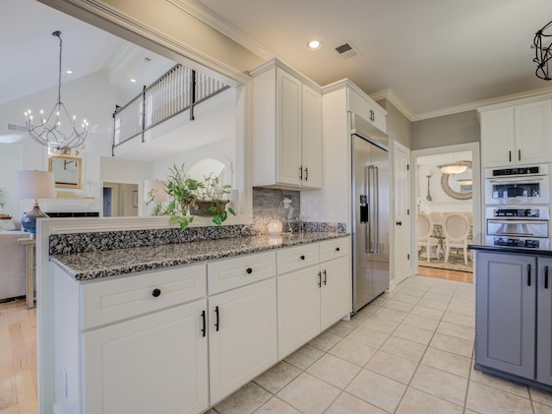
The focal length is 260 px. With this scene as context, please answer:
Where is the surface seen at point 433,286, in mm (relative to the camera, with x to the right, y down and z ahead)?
(2311, 1165, 3674)

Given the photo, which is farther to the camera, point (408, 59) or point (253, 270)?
point (408, 59)

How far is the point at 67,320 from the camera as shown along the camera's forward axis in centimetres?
117

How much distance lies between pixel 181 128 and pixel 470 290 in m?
4.90

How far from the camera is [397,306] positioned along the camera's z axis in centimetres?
298

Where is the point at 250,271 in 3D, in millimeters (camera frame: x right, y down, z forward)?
(-150, 392, 1570)

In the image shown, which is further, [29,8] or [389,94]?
[389,94]

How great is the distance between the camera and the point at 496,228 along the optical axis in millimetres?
3306

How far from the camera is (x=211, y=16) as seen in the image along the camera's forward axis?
209 cm

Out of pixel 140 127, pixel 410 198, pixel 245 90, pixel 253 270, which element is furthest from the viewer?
pixel 140 127

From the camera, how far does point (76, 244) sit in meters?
1.47

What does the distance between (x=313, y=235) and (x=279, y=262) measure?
686mm

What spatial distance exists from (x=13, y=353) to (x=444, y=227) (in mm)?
6439

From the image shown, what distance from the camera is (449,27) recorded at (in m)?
2.22

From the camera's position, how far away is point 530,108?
3.05 metres

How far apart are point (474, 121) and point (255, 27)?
364 cm

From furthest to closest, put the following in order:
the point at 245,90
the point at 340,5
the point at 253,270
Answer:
the point at 245,90
the point at 340,5
the point at 253,270

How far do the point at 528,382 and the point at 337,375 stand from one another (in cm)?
118

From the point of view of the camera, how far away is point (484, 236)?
2059mm

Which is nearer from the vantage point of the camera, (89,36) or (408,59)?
(408,59)

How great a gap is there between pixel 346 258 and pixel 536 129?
115 inches

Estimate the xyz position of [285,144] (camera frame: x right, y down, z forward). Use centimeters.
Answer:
(10, -57, 233)

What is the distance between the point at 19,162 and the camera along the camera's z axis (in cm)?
617
